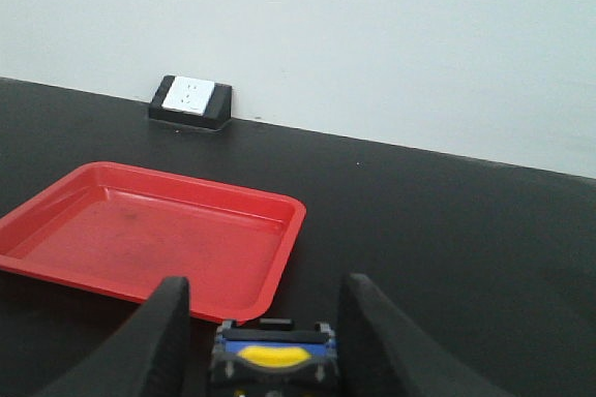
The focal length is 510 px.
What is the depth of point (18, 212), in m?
0.615
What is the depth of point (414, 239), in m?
0.699
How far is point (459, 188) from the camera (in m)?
0.860
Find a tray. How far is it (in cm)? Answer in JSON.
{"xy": [116, 227], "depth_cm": 65.7}
